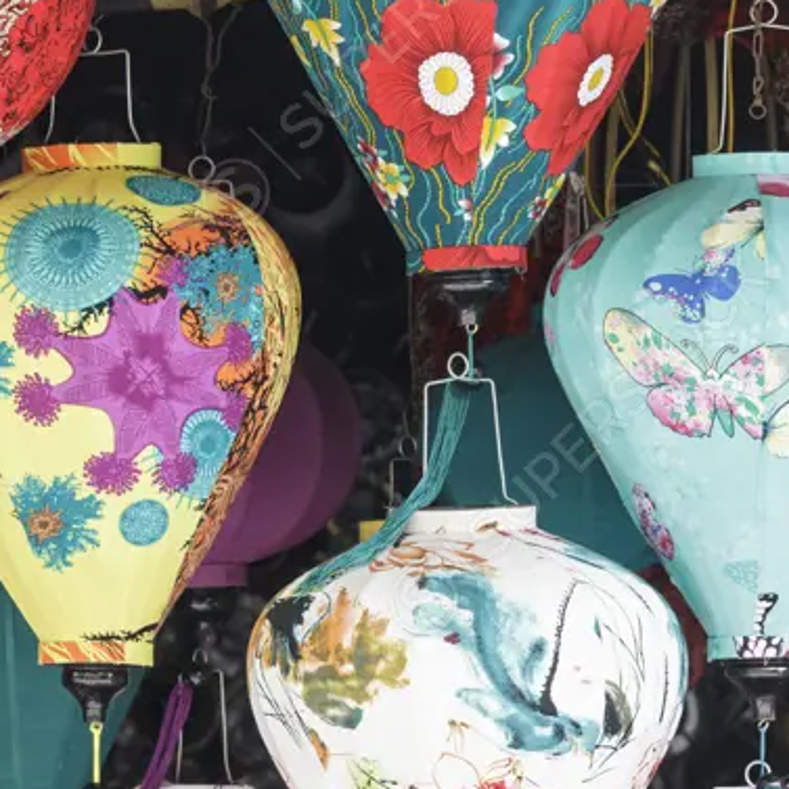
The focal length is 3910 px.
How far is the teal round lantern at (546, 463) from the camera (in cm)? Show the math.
Edges: (510, 337), (629, 570)
True size ≈ 19.4 cm
Size in pixels = √((629 − 510)² + (570 − 337)²) = 262 px
Depth = focal length × true size ÷ size in pixels = 3910 × 19.4 ÷ 262 = 289.5 cm
